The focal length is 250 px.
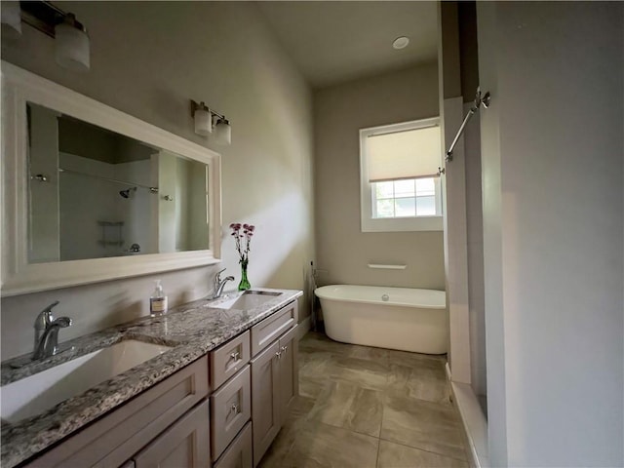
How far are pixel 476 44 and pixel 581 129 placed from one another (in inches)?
60.3

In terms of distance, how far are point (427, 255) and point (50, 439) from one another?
3178 millimetres

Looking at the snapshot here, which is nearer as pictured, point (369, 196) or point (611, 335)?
point (611, 335)

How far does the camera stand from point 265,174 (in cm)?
236

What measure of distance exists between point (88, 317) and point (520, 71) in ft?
5.99

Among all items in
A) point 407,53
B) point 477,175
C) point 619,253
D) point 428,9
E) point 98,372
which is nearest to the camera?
point 619,253

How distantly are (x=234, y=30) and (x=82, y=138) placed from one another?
1582 mm

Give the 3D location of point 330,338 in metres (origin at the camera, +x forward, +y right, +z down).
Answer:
(2.89, 0.21, 1.21)

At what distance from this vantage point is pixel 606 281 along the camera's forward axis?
0.76 meters

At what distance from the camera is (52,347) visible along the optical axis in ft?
2.76

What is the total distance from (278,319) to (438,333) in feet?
5.92

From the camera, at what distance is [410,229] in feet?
10.2

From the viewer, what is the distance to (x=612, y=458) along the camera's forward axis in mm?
770

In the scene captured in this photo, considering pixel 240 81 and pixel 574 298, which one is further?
pixel 240 81

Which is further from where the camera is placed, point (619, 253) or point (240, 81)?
point (240, 81)

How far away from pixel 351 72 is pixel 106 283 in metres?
3.37

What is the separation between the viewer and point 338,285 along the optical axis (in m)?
3.36

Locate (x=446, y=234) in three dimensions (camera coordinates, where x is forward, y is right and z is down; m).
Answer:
(1.98, 1.06, 0.00)

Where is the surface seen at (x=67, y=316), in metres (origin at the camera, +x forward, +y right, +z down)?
(0.95, -0.93, 0.31)

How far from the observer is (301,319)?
9.80ft

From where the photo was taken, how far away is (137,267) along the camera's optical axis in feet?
3.92

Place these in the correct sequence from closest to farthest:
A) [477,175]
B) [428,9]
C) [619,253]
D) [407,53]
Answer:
[619,253] → [477,175] → [428,9] → [407,53]

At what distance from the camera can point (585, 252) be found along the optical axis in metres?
0.78
